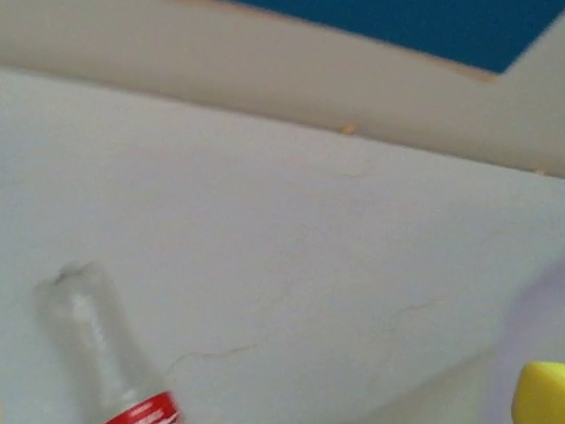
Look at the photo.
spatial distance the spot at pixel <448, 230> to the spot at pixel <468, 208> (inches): 2.2
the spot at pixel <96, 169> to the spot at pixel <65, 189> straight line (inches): 1.5
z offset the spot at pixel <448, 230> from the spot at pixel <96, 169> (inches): 5.8
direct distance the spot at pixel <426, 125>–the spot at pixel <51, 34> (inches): 18.9
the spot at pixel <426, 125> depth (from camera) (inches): 28.0
